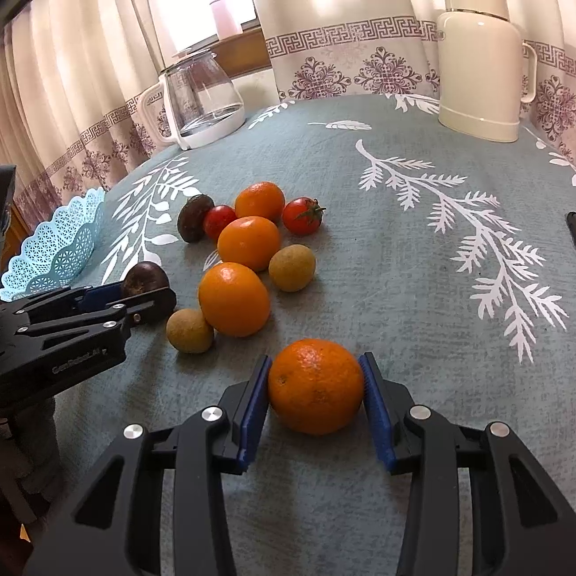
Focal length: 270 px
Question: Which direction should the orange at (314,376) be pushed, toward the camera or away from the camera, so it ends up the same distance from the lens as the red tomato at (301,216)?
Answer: away from the camera

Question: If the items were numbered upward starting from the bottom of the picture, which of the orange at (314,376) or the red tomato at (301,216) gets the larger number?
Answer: the red tomato

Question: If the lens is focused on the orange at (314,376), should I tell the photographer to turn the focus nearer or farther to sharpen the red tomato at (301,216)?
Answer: farther

